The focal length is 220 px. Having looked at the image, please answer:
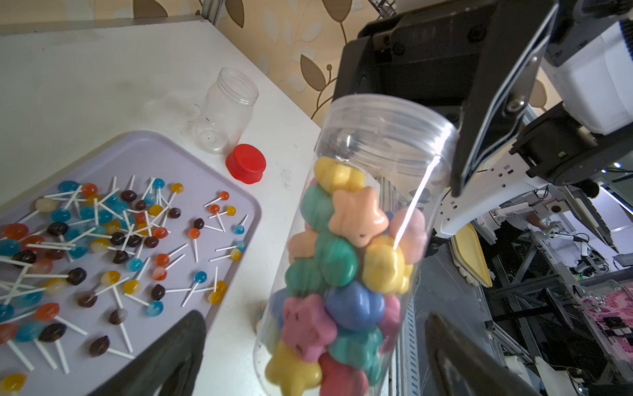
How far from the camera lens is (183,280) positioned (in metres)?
0.280

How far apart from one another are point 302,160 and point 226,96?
26.4cm

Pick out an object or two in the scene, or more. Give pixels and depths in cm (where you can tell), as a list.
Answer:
- jar [370, 144]
- lilac tray [191, 161]: 36.9 cm

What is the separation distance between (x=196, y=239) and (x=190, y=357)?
0.260 meters

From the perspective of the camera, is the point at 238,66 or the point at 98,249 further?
the point at 238,66

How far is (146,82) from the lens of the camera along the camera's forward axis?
39.6cm

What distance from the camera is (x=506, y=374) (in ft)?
0.206

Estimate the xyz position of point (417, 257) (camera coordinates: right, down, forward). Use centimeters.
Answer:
(4.5, 2.5, 9.8)

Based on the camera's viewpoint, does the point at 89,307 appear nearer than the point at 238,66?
Yes

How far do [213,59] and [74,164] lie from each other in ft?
1.302

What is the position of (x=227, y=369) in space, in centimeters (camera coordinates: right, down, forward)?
(-10.6, 19.3, 26.5)

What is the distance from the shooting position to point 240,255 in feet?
1.105

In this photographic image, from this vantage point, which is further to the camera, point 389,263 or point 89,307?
point 89,307

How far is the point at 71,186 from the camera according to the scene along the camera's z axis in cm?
25.2

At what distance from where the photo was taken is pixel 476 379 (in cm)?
6.5

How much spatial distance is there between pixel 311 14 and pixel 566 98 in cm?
59.9

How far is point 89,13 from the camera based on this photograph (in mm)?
400

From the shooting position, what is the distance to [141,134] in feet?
1.092
